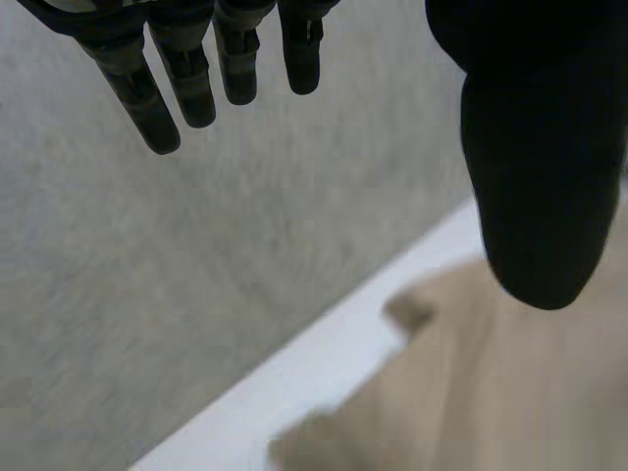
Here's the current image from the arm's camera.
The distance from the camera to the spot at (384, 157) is 76 cm.
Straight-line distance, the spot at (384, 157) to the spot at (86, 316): 57 cm.
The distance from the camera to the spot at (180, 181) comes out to 58 cm.
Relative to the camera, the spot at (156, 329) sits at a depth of 55 cm.
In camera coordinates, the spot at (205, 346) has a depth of 57 cm.
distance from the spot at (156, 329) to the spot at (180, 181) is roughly 22 cm
